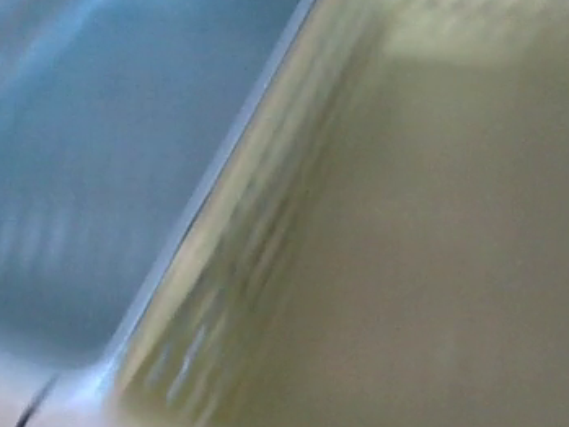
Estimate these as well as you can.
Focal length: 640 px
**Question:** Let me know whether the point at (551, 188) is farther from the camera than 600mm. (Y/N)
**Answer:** N

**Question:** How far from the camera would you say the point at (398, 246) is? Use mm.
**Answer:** Approx. 305mm

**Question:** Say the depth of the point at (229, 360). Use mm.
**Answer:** Approx. 264mm

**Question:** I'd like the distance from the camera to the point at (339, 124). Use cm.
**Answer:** Approx. 32.6cm

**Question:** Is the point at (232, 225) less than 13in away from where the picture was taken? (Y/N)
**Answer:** Y

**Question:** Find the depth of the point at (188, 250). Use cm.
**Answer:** Approx. 22.8cm

